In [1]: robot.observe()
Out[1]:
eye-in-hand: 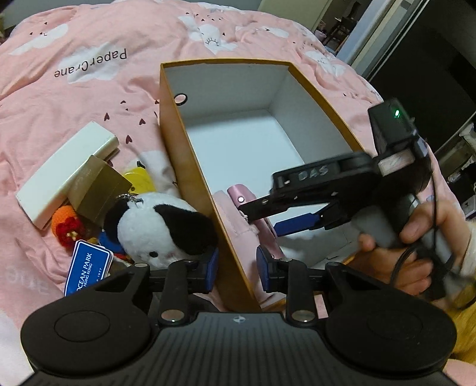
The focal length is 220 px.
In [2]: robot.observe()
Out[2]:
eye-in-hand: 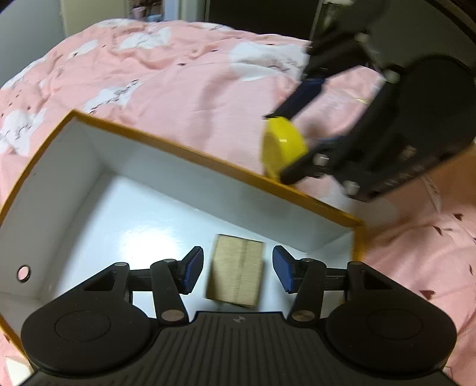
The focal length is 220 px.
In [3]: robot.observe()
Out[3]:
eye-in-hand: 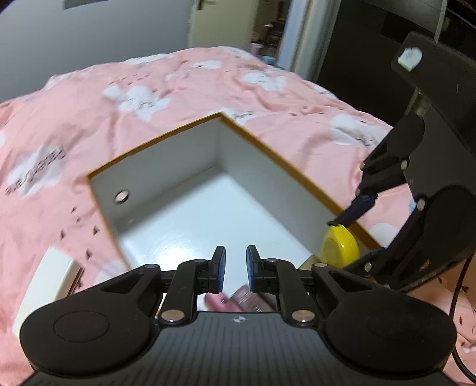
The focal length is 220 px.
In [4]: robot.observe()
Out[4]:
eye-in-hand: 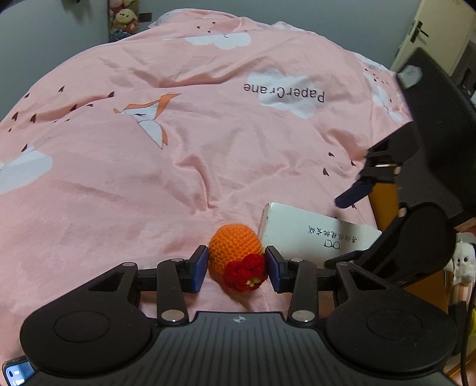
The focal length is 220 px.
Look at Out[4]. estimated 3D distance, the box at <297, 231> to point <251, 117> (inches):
8.7
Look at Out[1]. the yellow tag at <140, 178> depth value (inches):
10.0
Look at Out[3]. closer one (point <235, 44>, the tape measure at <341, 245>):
tape measure at <341, 245>
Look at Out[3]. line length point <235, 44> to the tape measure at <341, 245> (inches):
97.4
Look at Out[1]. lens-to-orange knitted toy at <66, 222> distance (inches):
6.8
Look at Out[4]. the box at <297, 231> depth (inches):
8.6
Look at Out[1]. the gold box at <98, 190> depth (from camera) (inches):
7.5
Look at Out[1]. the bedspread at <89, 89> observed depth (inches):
12.8
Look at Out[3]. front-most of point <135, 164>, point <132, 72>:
point <135, 164>
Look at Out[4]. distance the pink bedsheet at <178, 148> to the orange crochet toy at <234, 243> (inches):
6.9
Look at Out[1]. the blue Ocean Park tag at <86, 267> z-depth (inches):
6.2
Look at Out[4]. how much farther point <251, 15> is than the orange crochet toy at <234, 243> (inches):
47.0
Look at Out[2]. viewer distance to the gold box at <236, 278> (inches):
7.0
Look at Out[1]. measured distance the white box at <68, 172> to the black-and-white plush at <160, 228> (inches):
6.3
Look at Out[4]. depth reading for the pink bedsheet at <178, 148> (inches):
10.7
